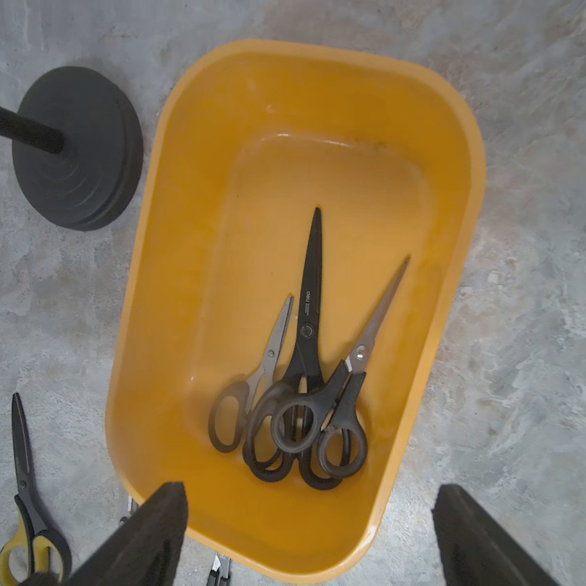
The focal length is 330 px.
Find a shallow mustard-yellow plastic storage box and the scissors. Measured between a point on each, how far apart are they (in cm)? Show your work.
Shallow mustard-yellow plastic storage box: pixel (292, 129), depth: about 21.8 cm
Scissors: pixel (38, 535), depth: about 29.7 cm
Difference across the image: about 38.1 cm
Depth difference = 29.7 - 21.8 = 7.9 cm
Total distance = sqrt(difference across the image^2 + depth difference^2) = sqrt(38.1^2 + 7.9^2) = 38.9 cm
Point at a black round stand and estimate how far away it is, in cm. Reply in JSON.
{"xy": [74, 129], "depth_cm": 24.7}
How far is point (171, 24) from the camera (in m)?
0.24
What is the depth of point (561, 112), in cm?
18.7
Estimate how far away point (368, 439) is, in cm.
22.1
